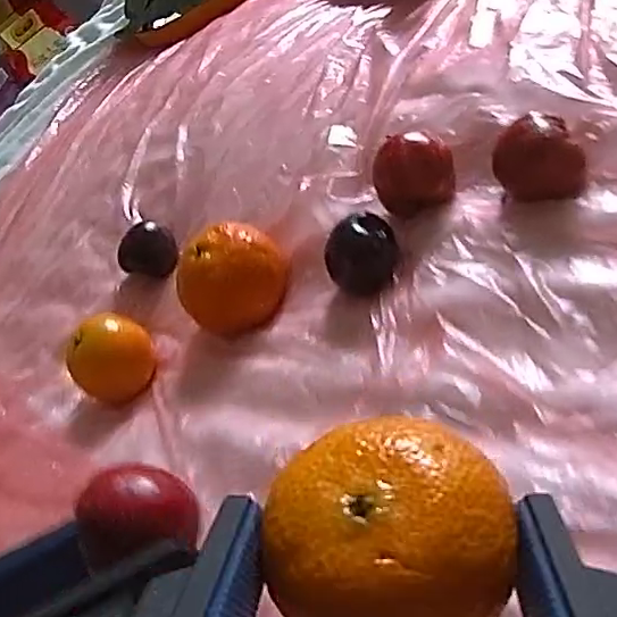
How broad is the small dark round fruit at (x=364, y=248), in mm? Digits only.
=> 28
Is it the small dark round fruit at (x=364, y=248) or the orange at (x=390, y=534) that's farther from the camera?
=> small dark round fruit
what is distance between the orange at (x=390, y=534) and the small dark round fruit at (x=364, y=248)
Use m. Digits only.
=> 0.159
